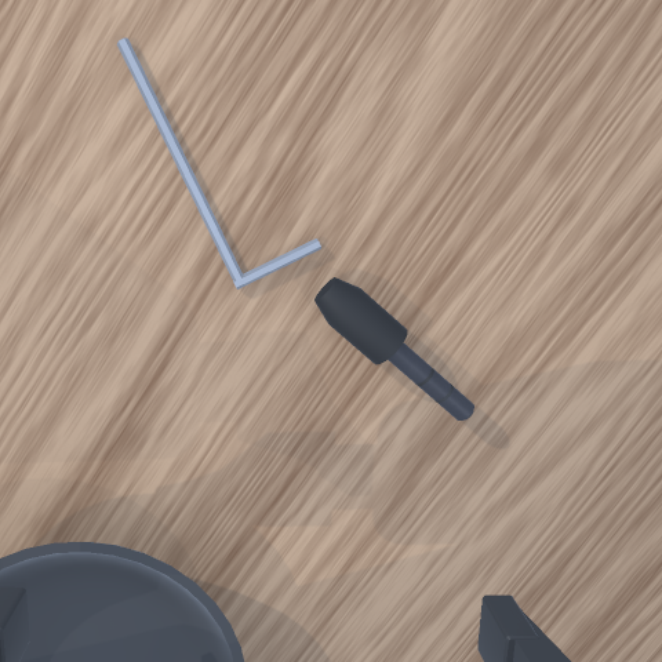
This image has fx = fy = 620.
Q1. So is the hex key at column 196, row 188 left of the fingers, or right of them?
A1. left

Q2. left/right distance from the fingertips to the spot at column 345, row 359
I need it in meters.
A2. right 0.026

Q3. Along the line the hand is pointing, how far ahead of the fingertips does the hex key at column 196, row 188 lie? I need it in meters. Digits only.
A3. 0.037

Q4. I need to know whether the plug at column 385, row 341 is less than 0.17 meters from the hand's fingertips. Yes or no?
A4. Yes.

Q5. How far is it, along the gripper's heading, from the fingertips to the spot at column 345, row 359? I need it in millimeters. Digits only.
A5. 41

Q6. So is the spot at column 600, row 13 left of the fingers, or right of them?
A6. right

